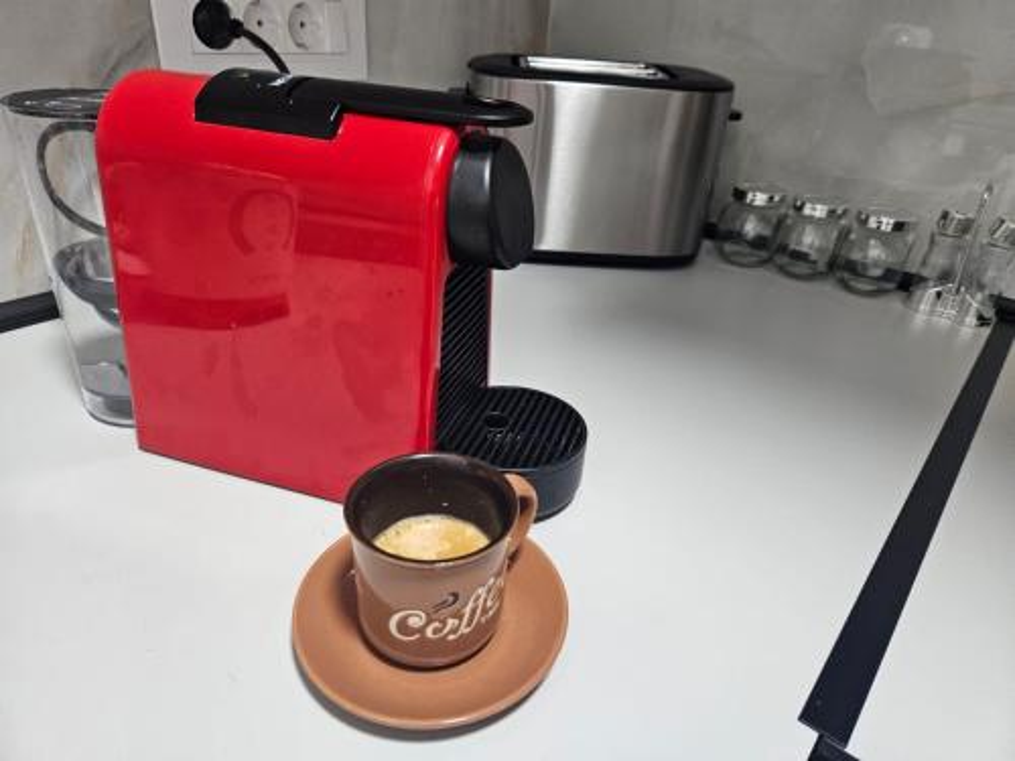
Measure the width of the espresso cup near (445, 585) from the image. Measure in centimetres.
9.1 cm.

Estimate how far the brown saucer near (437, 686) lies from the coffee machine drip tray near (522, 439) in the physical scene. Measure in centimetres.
15.6 cm.

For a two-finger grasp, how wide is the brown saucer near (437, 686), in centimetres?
11.6 cm.

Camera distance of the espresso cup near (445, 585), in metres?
0.428 m.

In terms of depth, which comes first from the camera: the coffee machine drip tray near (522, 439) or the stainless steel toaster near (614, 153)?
The coffee machine drip tray.

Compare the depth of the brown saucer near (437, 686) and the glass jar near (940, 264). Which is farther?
The glass jar.

